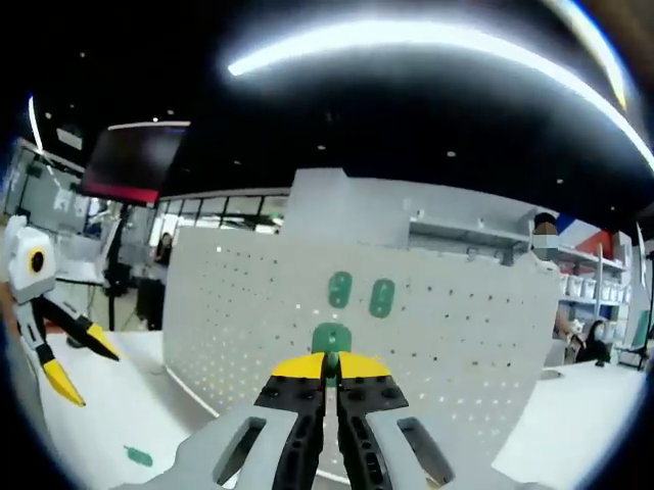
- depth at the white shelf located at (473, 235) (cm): 196.6
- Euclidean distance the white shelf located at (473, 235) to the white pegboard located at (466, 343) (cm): 226.6
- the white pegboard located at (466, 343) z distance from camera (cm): 19.4
